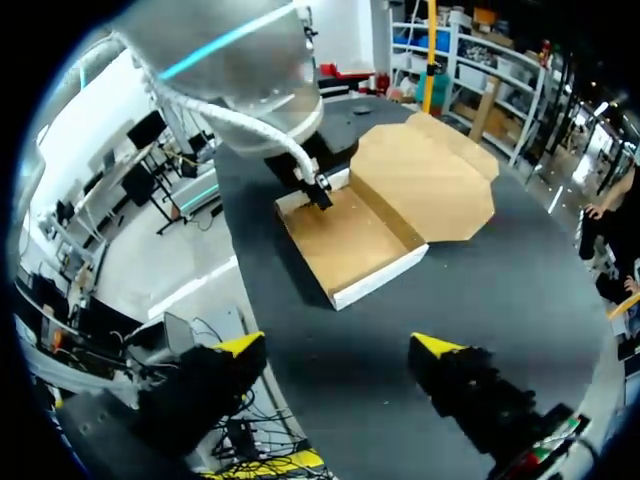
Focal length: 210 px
Camera-to-box near [346, 240] range (inches)?
Approx. 12.5in

Please report the distance between the lens and pixel [458, 264]. Answer in inches.
Approx. 11.1in

How far does the camera sit from pixel [427, 121] (inches)?
Approx. 11.5in

Now find how far the box near [346, 240] is from pixel [384, 389]. Answer in inches.
Approx. 8.5in

distance from pixel [458, 264] to pixel [278, 398] (inches)?
Approx. 36.2in

So how far away from us is pixel [278, 398] in this picture (inches)?
Approx. 30.4in

I'd like the distance from the camera to pixel [384, 389]. Answer in inches.
Approx. 8.1in

What is the depth value of pixel [499, 206] (inches)?
Approx. 13.5in

